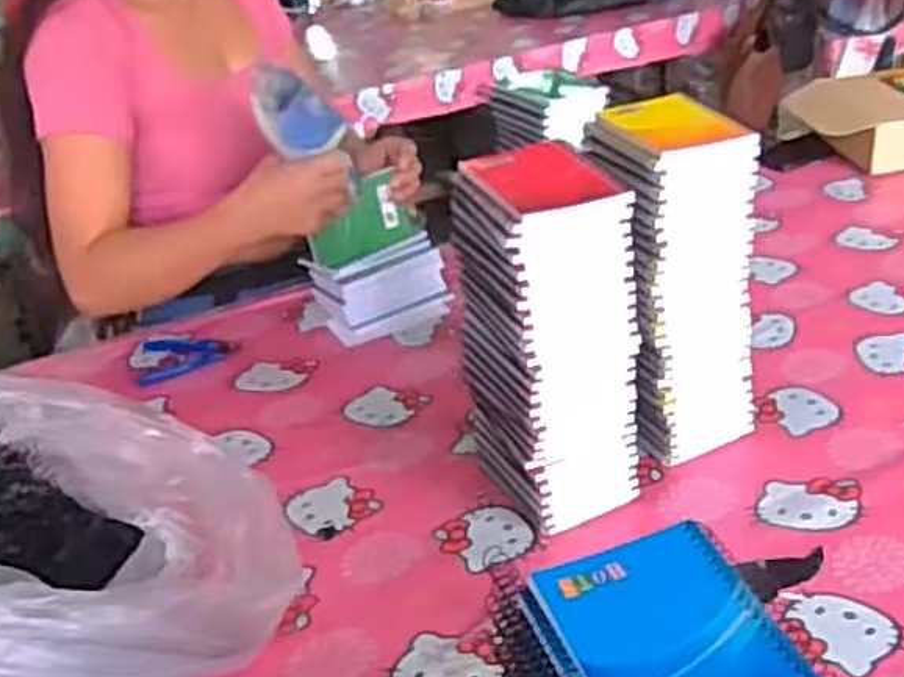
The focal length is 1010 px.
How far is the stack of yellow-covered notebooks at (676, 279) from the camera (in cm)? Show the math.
Endpoints: (662, 96), (726, 446)
True size ~ 30.4 cm
Size in the image = sqrt((726 - 662)**2 + (446 - 96)**2) = 356 px
Depth = focal length * true size / size in the image = 1010 * 30.4 / 356 = 86.2 cm
